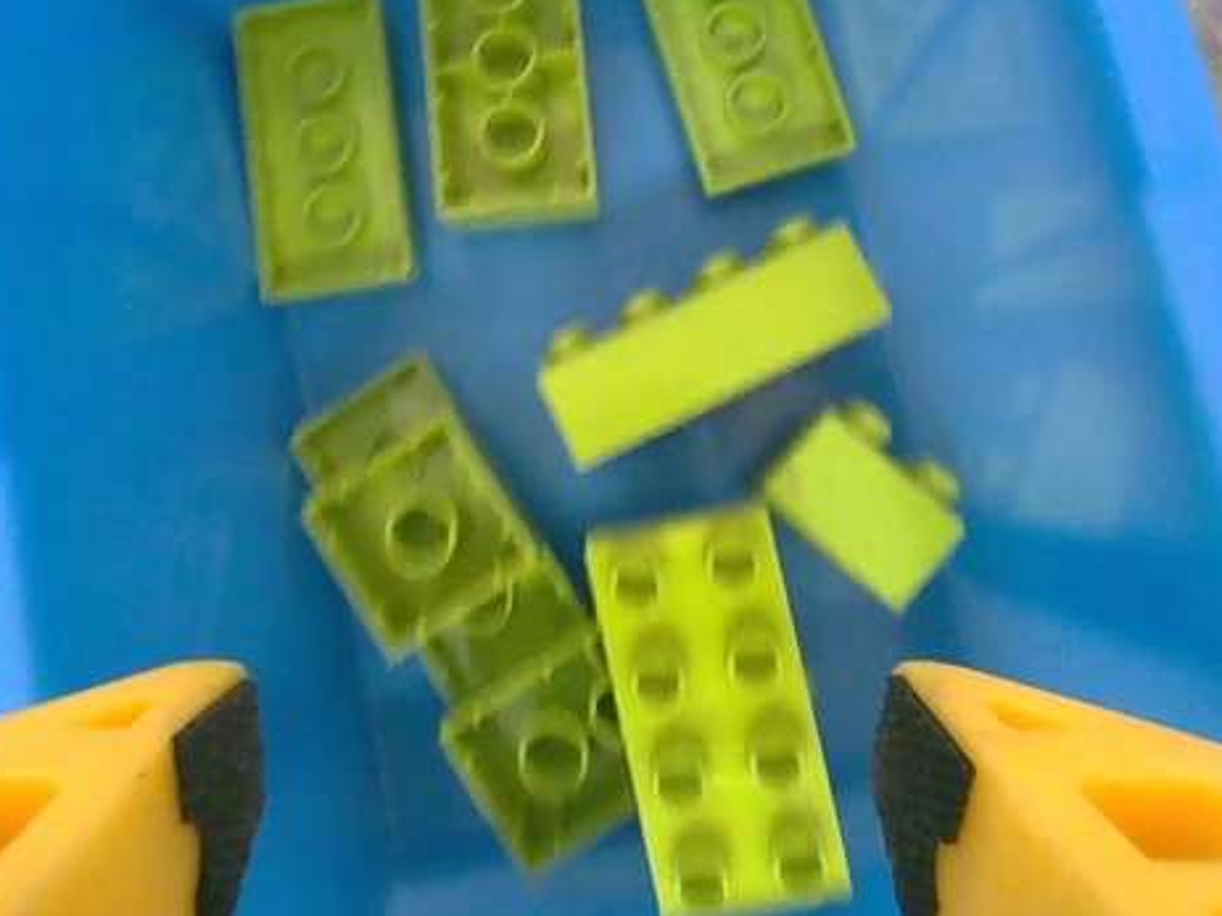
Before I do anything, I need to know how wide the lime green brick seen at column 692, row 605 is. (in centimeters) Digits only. 3.1
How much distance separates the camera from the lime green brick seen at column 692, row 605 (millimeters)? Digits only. 173
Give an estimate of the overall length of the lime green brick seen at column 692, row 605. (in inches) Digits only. 2.6
